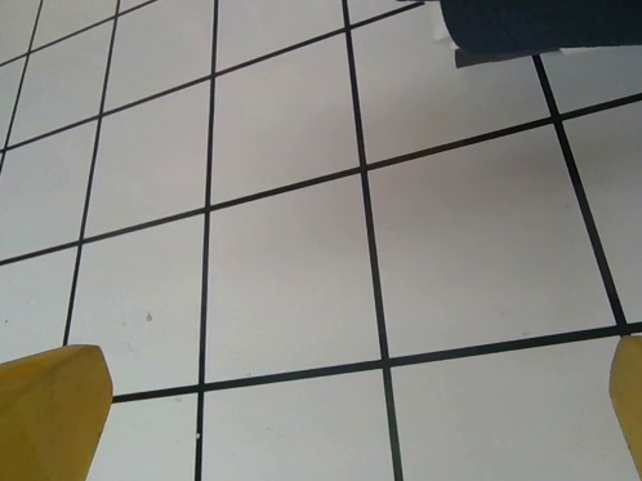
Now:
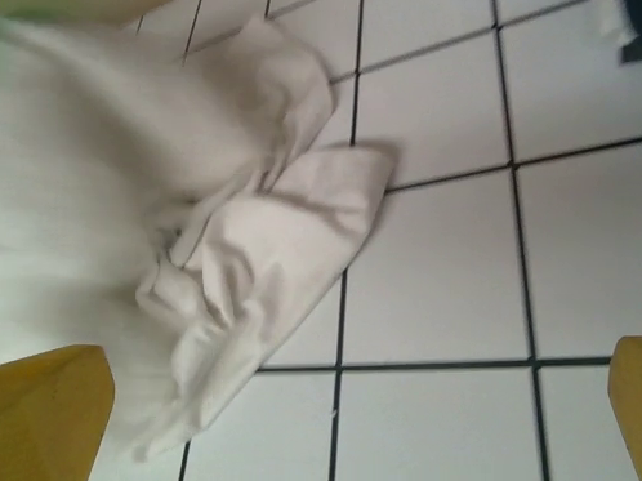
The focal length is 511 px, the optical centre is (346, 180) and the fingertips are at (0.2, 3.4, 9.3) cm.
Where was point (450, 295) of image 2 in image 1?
[308, 302]
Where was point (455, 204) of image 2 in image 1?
[311, 209]
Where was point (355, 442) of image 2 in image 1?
[219, 463]
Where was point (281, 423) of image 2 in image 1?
[142, 453]
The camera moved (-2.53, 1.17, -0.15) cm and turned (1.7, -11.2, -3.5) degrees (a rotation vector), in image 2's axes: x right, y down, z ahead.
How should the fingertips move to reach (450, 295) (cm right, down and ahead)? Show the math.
Match in image 1: (308, 302)
Lens distortion: small
Without the rotation = (308, 302) rotated by (-1.7, 11.2, 3.5) degrees = (400, 319)
Disparity in x = 400 − 450 = -50 px
Pixels from centre = 400 − 346 = 54 px
Depth = (focal length × move right − pixels from centre × move ahead) ÷ disparity = (511 × (-2.53) − 54 × (-0.15)) ÷ (-50) = (-1292.83 − (-8.1)) ÷ (-50) = -1284.73 ÷ (-50) = 25.7 cm
Right of the camera = (x − centre x) × depth ÷ focal length = (450 − 346) × 25.7 ÷ 511 = 5.2 cm
Down from the camera = (y − centre y) × depth ÷ focal length = (295 − 180) × 25.7 ÷ 511 = 5.8 cm
Offset = (right, down, depth) − fingertips = (5.2, 5.8, 25.7) − (0.2, 3.4, 9.3) = (5.0, 2.4, 16.4) cm
Would closing now pinch that exact spot? no
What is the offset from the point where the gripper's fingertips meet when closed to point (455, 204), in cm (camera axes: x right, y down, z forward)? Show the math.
Match in image 1: (311, 209)
Lens distortion: small
Without the rotation = (311, 209) rotated by (-1.7, 11.2, 3.5) degrees = (409, 225)
Disparity in x = 409 − 455 = -46 px
Pixels from centre = 409 − 346 = 63 px
Depth = (focal length × move right − pixels from centre × move ahead) ÷ disparity = (511 × (-2.53) − 63 × (-0.15)) ÷ (-46) = (-1292.83 − (-9.45)) ÷ (-46) = -1283.38 ÷ (-46) = 27.9 cm
Right of the camera = (x − centre x) × depth ÷ focal length = (455 − 346) × 27.9 ÷ 511 = 6.0 cm
Down from the camera = (y − centre y) × depth ÷ focal length = (204 − 180) × 27.9 ÷ 511 = 1.3 cm
Offset = (right, down, depth) − fingertips = (6.0, 1.3, 27.9) − (0.2, 3.4, 9.3) = (5.8, -2.1, 18.6) cm
Would closing now pinch that exact spot? no
